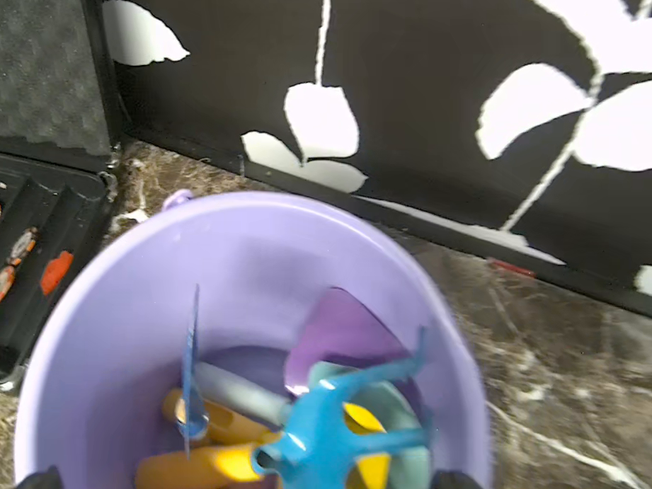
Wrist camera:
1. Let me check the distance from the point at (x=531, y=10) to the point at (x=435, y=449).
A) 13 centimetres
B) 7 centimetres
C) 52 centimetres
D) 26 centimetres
D
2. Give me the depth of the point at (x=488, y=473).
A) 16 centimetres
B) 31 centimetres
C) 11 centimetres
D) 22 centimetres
D
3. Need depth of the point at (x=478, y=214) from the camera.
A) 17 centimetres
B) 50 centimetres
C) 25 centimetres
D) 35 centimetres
B
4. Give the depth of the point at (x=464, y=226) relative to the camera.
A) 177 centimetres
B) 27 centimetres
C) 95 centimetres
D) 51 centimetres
D
